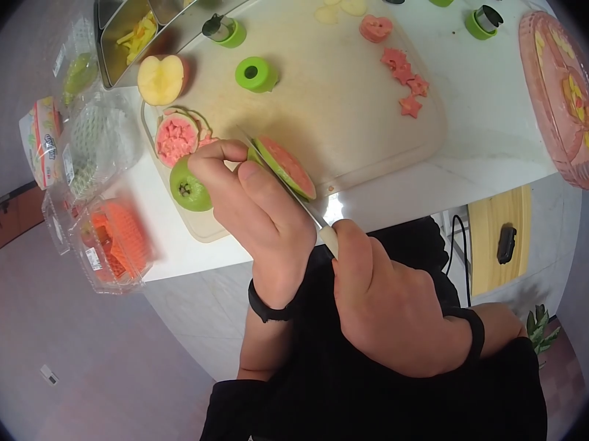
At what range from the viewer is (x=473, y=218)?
452mm

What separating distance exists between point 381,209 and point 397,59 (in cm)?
14.8

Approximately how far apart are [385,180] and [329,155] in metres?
0.059

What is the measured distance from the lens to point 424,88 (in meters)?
0.156

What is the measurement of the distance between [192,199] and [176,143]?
73 mm

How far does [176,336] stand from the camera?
2.052 metres

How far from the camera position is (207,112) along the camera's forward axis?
21.7 cm

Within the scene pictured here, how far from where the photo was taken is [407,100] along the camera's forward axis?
0.165 meters

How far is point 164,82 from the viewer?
0.179 meters

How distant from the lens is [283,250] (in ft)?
0.608

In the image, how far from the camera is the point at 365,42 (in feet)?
0.508

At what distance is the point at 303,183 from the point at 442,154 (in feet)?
0.461

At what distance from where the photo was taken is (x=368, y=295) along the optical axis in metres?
0.137

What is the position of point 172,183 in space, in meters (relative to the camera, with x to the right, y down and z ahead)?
(-0.137, -0.042, 0.228)

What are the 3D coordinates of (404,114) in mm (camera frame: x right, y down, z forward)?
(99, -96, 171)

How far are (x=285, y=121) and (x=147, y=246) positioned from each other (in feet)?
1.020

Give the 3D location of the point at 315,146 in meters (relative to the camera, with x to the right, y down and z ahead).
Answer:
(0.020, -0.070, 0.207)

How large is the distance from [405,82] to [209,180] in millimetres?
187
